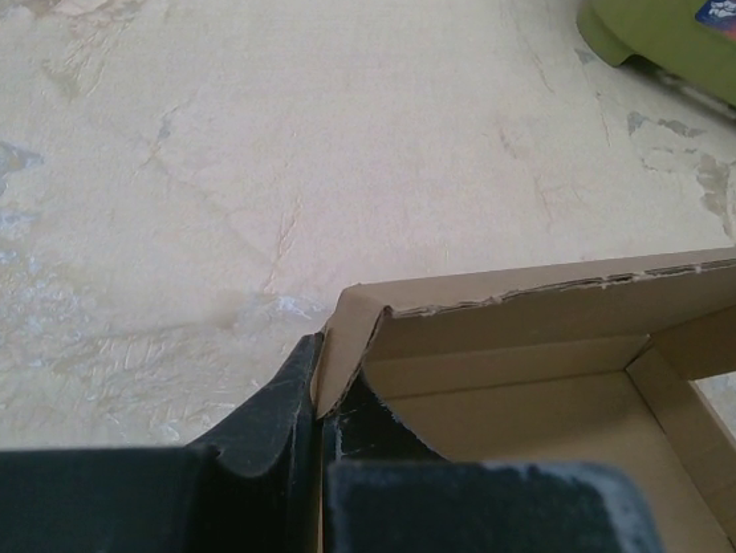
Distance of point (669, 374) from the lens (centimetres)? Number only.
26.4
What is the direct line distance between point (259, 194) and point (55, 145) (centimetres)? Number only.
11.4
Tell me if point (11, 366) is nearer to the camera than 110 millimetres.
No.
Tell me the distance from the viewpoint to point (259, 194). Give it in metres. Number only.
0.293
